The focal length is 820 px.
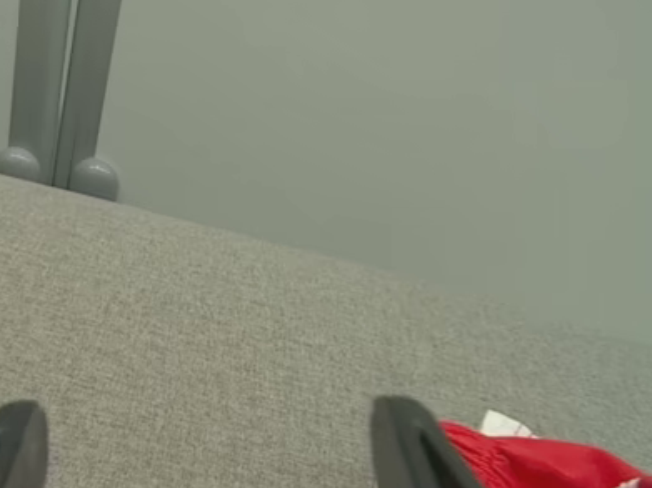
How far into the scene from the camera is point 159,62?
1.993 feet

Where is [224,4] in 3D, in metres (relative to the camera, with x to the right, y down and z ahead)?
(-0.072, -0.166, 0.594)

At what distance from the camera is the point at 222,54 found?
0.610m

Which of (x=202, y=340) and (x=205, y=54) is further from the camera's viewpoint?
(x=205, y=54)

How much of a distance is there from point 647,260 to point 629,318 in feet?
0.187

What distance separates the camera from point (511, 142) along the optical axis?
25.97 inches

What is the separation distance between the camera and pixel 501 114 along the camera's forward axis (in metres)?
0.649

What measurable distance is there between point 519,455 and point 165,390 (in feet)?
0.344

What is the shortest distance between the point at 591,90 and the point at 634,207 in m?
0.105

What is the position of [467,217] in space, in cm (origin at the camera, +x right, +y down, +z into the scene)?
(10.9, -1.9, 68.7)

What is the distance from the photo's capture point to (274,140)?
644 mm

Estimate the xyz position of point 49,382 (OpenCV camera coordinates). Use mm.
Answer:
(-83, 41, 236)

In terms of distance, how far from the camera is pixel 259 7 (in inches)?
23.47

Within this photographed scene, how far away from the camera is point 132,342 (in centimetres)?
26.7

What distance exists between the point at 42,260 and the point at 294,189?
0.382m

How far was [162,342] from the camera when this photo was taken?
273mm

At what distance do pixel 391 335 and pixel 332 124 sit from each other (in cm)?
33.1

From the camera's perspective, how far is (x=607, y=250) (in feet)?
2.319

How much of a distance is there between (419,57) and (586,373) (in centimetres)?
32.0
